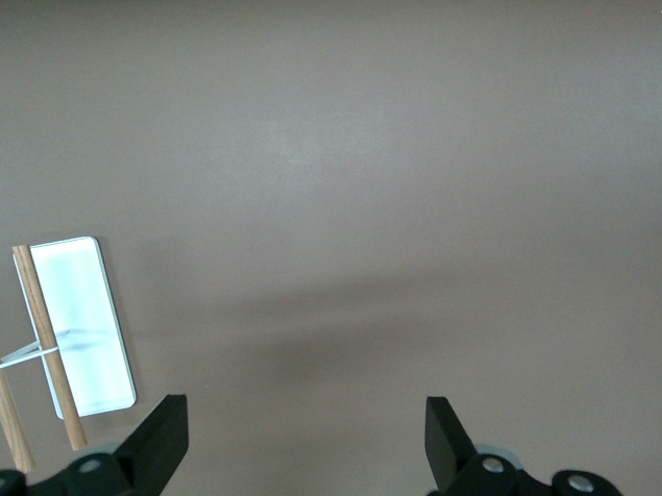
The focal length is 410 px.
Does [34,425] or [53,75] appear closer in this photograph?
[53,75]

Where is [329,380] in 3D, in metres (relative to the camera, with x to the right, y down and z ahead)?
(-0.001, 0.187, 0.566)

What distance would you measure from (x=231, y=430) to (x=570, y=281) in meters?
0.52

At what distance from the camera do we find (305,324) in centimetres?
55.6

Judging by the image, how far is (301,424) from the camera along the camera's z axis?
0.57 m

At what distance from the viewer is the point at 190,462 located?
0.57 meters

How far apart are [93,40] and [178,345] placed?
0.41 metres

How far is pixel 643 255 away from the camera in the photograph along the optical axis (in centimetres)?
56.3

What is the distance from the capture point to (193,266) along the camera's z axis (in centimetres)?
54.2

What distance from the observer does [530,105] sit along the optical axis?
53.5cm

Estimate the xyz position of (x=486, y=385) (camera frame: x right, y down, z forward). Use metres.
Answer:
(0.224, 0.198, 0.575)

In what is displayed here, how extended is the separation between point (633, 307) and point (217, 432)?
2.040ft

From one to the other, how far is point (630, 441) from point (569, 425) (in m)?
0.10

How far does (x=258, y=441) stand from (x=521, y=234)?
47.2 cm

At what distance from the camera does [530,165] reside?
0.54 metres

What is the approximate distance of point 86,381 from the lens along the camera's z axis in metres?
0.55

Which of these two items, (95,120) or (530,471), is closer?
(95,120)

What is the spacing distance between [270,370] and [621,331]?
50.8 centimetres

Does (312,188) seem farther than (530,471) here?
No

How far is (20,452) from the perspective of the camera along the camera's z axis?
0.43 meters

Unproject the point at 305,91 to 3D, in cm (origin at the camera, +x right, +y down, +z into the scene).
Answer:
(-3.2, -20.3, 52.2)
